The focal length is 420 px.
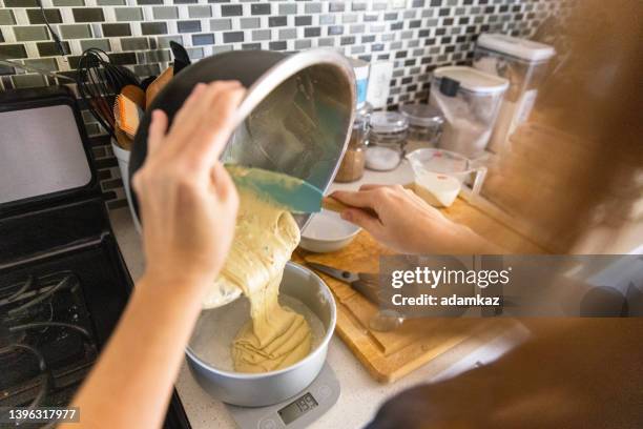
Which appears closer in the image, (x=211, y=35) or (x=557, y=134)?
(x=557, y=134)

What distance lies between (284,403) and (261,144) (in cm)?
32

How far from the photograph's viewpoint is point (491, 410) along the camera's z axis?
1.11 ft

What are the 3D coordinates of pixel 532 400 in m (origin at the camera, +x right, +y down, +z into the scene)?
(0.17, 0.15, 0.33)

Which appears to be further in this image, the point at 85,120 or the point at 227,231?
the point at 85,120

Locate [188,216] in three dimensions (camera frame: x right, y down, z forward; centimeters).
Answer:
(-8, 0, 26)

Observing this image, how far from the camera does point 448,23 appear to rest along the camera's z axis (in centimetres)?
106

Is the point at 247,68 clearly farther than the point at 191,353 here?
No

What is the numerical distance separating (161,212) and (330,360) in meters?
0.39

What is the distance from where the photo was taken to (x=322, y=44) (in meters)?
0.91

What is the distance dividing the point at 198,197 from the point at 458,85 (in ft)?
2.98

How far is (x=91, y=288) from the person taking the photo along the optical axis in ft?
2.07

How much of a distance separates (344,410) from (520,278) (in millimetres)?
277

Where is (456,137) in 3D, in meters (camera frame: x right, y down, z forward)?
(0.35, -0.20, 1.07)

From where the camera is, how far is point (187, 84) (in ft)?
1.15

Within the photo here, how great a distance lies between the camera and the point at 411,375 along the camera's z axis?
1.88 feet

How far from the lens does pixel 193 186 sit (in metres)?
0.26

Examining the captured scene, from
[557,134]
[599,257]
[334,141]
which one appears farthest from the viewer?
[334,141]

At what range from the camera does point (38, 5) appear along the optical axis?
60 cm

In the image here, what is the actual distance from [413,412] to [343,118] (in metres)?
0.33

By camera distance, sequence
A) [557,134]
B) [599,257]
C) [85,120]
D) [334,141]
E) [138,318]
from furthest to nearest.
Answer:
[85,120] > [334,141] > [599,257] > [557,134] > [138,318]

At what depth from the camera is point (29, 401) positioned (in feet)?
1.57

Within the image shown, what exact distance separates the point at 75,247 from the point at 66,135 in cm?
18
